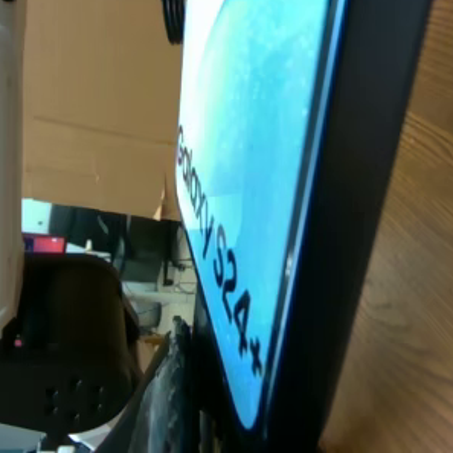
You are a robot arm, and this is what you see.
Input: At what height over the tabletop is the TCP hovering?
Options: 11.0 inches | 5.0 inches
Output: 11.0 inches
